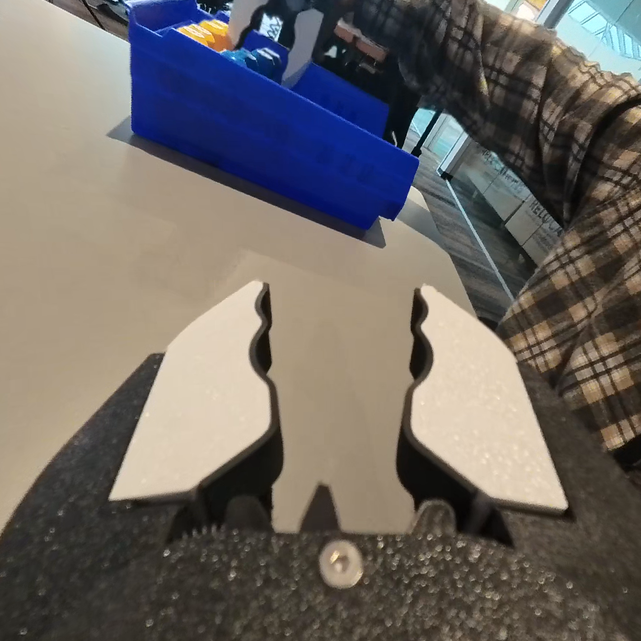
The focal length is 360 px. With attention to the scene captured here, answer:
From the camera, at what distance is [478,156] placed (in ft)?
12.266

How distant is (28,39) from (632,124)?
0.644m

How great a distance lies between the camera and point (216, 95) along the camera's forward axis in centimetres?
33.2

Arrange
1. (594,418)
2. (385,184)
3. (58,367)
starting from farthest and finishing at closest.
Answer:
(385,184)
(594,418)
(58,367)

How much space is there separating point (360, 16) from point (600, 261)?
0.390 m

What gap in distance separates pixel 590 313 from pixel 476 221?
3.425 meters

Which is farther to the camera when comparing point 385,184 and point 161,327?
point 385,184

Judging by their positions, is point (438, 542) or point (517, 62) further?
point (517, 62)

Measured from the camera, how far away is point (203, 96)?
33.4cm

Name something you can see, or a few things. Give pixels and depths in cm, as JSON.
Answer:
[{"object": "plaid sleeve", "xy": [615, 208], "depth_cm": 35.1}, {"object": "blue bin", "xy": [268, 142], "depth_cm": 36.1}]

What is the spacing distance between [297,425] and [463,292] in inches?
12.17

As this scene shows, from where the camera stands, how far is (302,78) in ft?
1.611

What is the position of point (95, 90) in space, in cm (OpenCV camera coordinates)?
(-23.2, -23.9, 39.2)

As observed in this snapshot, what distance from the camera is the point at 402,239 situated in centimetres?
46.9

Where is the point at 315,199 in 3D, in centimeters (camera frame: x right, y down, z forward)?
(-0.4, -13.6, 40.9)

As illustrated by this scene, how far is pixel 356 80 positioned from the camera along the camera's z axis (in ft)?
5.540

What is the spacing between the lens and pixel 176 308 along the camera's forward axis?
23.9 cm

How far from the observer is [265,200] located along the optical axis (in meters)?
0.384
